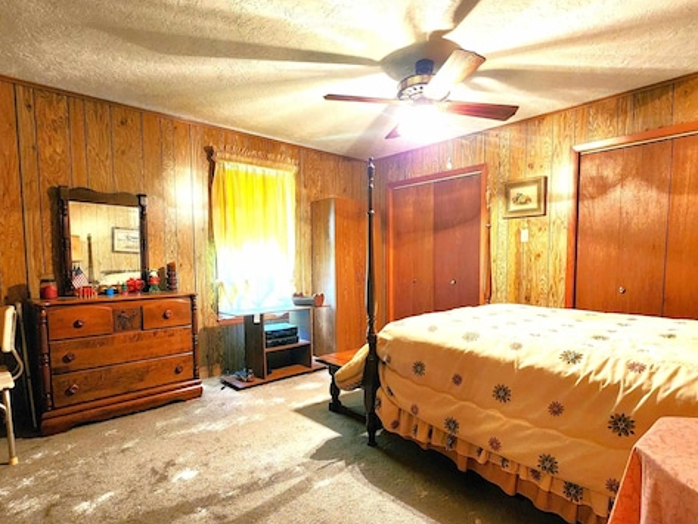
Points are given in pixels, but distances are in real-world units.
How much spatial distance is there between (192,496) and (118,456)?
2.33ft

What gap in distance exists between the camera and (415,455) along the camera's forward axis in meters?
2.27

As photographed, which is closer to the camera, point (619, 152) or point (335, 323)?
point (619, 152)

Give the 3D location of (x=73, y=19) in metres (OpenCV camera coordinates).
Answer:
(-1.46, -1.27, 2.20)

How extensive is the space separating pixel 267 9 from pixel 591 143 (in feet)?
9.15

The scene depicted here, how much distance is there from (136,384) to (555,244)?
3.70 meters

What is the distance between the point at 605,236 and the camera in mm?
3386

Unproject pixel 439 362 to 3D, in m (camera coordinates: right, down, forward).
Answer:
(0.47, 0.54, 2.07)

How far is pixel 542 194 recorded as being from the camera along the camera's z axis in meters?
3.73

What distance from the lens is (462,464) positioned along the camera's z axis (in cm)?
197

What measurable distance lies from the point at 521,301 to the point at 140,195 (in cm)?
358

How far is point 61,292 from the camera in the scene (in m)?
3.05

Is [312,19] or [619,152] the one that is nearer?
[312,19]

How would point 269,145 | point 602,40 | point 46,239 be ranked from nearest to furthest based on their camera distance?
point 602,40
point 46,239
point 269,145

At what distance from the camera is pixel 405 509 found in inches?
69.3

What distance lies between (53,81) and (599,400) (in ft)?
12.6

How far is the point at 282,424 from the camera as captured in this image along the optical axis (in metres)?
2.70

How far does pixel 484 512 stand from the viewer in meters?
1.74

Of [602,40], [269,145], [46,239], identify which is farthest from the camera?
[269,145]

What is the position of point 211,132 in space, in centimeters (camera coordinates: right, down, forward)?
(-130, -121, 386)

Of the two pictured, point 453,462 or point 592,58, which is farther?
point 592,58

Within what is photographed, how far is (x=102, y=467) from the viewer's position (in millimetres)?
2130

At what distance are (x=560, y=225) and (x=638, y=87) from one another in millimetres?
1146
